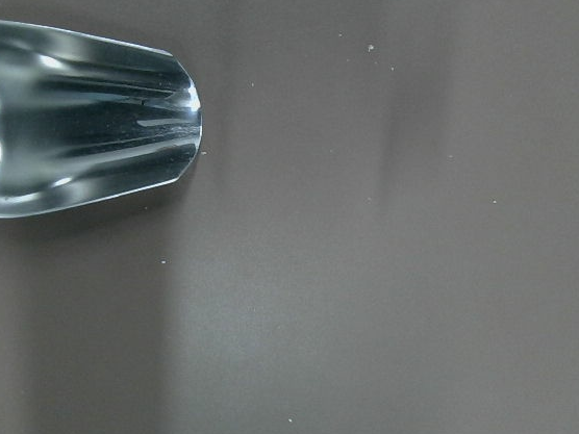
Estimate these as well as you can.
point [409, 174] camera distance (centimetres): 30
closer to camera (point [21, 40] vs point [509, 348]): point [21, 40]
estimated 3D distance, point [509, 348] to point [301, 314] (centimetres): 14
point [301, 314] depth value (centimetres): 31
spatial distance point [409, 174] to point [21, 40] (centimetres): 23
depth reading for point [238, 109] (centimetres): 28
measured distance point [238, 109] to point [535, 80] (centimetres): 18
